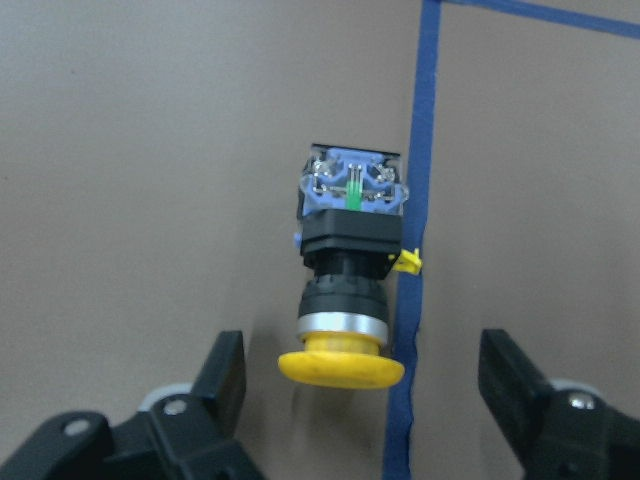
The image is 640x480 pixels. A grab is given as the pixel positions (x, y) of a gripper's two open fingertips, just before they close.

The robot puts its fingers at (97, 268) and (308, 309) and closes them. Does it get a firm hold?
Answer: No

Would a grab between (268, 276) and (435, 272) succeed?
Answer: Yes

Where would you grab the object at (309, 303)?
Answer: [[262, 263], [440, 279]]

